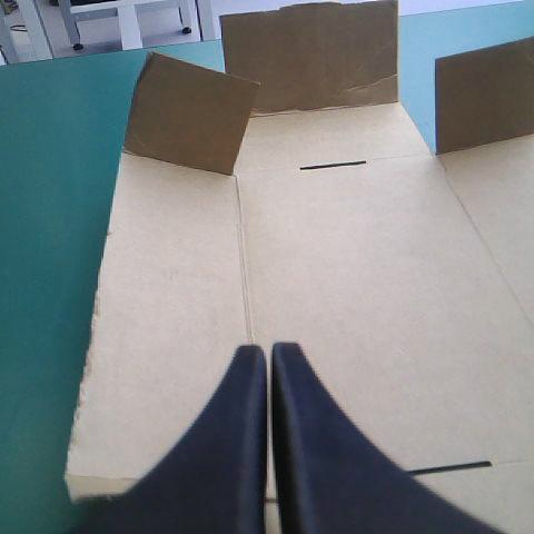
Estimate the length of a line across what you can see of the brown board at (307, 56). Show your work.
Actual size ≈ 16.4 cm
Endpoints: (225, 63), (397, 50)
Size in the image = sqrt((397 - 225)^2 + (63 - 50)^2) = 172 px
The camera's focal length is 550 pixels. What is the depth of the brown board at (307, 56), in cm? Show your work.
Distance from the camera = focal length * actual size / size in the image = 550 * 16.4 / 172 = 52.4 cm
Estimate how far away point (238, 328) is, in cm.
33.9
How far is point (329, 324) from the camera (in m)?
0.352
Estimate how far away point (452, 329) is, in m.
0.342
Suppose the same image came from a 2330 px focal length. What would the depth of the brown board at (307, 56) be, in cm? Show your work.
Distance from the camera = focal length * actual size / size in the image = 2330 * 16.4 / 172 = 222.2 cm
